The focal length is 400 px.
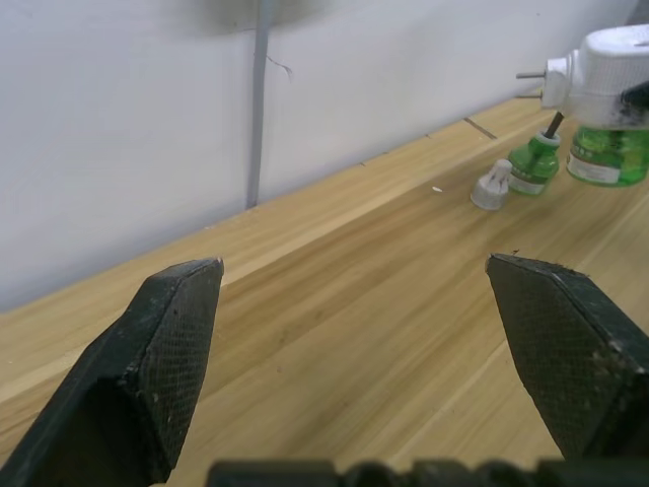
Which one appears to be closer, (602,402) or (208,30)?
(602,402)

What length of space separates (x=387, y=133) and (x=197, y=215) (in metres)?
0.197

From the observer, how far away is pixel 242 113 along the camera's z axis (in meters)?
0.260

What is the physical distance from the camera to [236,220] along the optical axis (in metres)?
0.291

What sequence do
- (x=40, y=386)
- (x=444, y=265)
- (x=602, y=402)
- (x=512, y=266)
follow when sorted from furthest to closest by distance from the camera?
(x=444, y=265) > (x=40, y=386) > (x=512, y=266) > (x=602, y=402)

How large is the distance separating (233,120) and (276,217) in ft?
0.248

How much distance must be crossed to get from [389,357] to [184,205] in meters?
0.169

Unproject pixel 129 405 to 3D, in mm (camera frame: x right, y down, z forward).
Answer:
(-29, 25, 60)

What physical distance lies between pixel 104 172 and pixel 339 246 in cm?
15.1

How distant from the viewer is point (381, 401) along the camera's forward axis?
202mm

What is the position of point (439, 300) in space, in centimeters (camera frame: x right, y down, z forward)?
(7.5, 3.7, 25.2)

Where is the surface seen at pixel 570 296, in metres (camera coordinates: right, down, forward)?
(0.046, 0.010, 0.073)

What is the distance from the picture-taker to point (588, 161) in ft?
0.919

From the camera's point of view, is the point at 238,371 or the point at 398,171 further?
the point at 398,171

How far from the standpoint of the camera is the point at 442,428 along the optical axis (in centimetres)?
19.6

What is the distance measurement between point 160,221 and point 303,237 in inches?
3.84

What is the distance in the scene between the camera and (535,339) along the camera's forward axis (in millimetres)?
82

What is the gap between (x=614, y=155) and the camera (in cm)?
26.7

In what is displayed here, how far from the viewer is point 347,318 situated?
237 mm

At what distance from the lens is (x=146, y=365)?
6.2cm

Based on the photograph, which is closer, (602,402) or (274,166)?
(602,402)

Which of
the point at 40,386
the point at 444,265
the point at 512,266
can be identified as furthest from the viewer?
the point at 444,265

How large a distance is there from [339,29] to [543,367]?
0.256m
